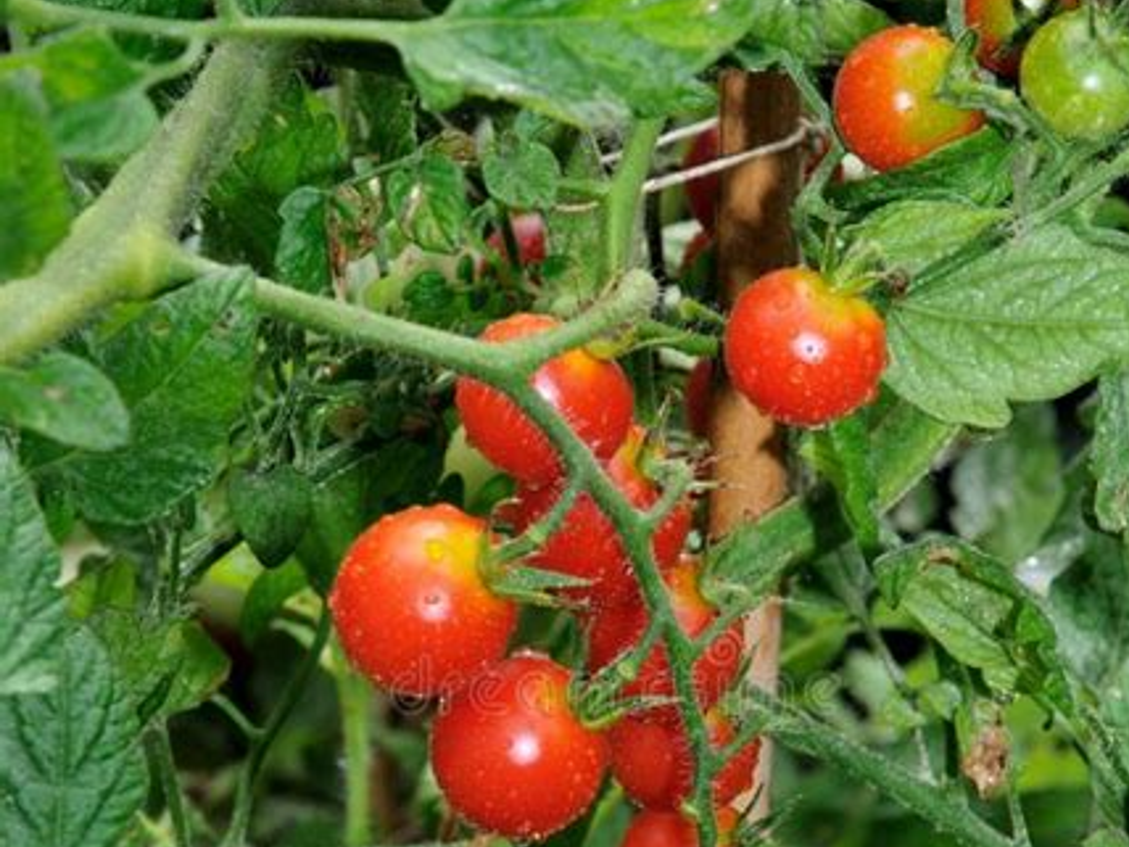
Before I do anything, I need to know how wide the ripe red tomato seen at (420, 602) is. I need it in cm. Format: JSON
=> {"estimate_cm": 2.9}
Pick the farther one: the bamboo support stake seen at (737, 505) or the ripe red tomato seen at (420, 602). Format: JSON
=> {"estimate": "bamboo support stake"}
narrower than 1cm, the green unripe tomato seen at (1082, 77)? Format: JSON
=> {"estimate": false}
